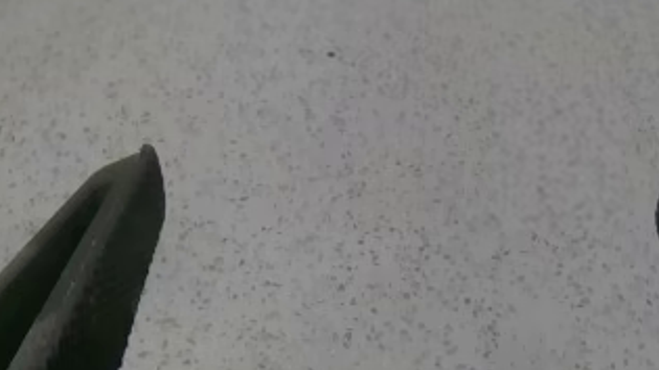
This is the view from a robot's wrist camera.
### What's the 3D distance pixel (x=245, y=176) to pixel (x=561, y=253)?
Best guess: 6.6 inches.

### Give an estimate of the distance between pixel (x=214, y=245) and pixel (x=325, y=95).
Around 5.3 inches, point to point.

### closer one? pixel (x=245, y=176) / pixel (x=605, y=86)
Pixel (x=245, y=176) is in front.

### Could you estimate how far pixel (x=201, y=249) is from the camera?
Roughly 13.0 inches from the viewpoint.

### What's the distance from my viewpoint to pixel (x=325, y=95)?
Roughly 16.6 inches from the viewpoint.

